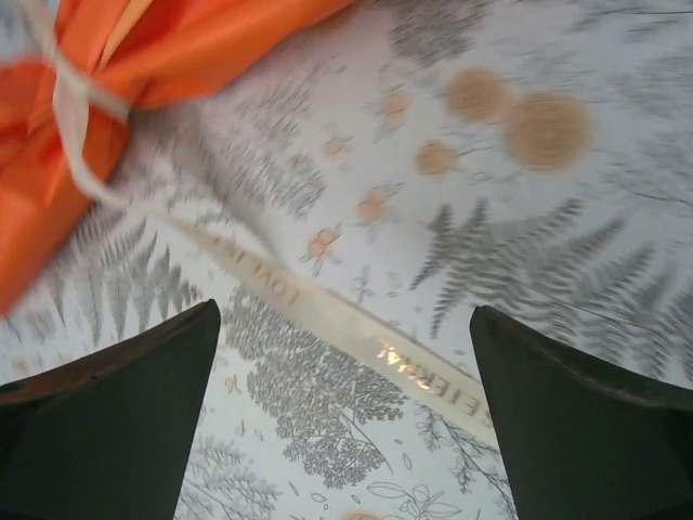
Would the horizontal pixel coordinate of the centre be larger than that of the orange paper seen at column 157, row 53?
Yes.
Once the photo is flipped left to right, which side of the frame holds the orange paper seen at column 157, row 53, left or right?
Right.
